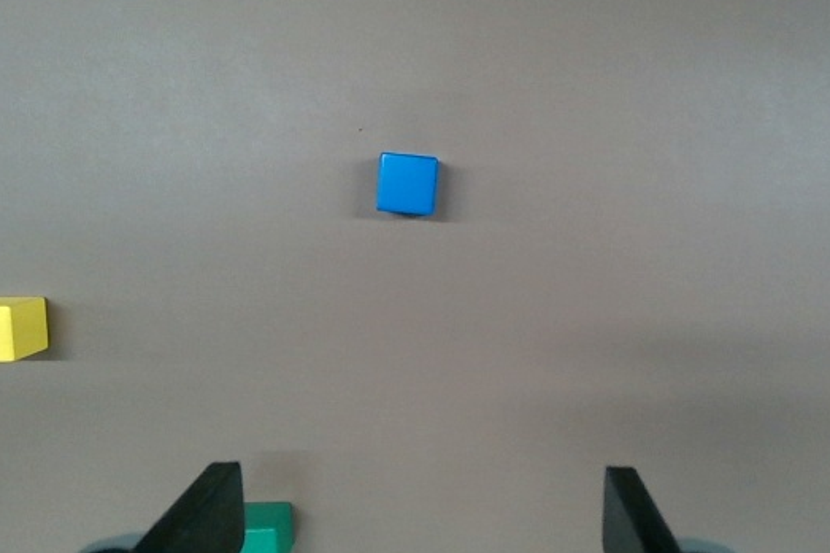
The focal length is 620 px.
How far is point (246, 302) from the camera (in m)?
0.586
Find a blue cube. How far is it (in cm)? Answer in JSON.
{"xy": [407, 185], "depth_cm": 52.7}
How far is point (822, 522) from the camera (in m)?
0.631
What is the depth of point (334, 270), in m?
0.585
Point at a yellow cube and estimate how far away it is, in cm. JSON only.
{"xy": [3, 329], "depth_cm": 51.1}
